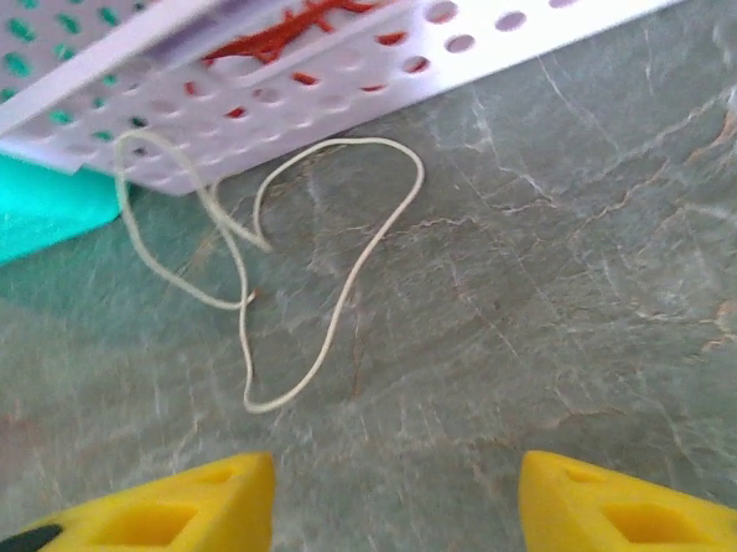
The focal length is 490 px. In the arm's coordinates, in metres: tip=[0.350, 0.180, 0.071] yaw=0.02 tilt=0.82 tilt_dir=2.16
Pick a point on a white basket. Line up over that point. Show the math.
White basket: at (87, 79)
Going straight down, the gripper lands at: (493, 447)
Error right in the image ≈ -0.072 m
Error up in the image ≈ 0.092 m
Image right, in the arm's axes = (cos(yaw), sin(yaw)) = (cos(0.02), sin(0.02)) = (1.000, 0.020)
Image up, in the arm's axes = (-sin(yaw), cos(yaw)) = (-0.020, 1.000)
Move = error right × image right + error up × image up = -0.072 × (1.000, 0.020) + 0.092 × (-0.020, 1.000) = (-0.074, 0.091) m
Target = tip + move = (0.350, 0.180) + (-0.074, 0.091) = (0.276, 0.271) m
Distance to move = √((-0.074)² + 0.091²) = 0.117 m
Already lined up (within 0.02 m)? 0.117 ≥ 0.02, so no
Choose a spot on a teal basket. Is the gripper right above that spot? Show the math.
Teal basket: at (46, 207)
Going straight down, the gripper lands at: (493, 447)
Error right in the image ≈ -0.177 m
Error up in the image ≈ 0.094 m
Image right, in the arm's axes = (cos(yaw), sin(yaw)) = (cos(0.02), sin(0.02)) = (1.000, 0.020)
Image up, in the arm's axes = (-sin(yaw), cos(yaw)) = (-0.020, 1.000)
Move = error right × image right + error up × image up = -0.177 × (1.000, 0.020) + 0.094 × (-0.020, 1.000) = (-0.179, 0.090) m
Target = tip + move = (0.350, 0.180) + (-0.179, 0.090) = (0.171, 0.270) m
Distance to move = √((-0.179)² + 0.090²) = 0.200 m
Lined up (within 0.02 m)? 0.200 ≥ 0.02, so no
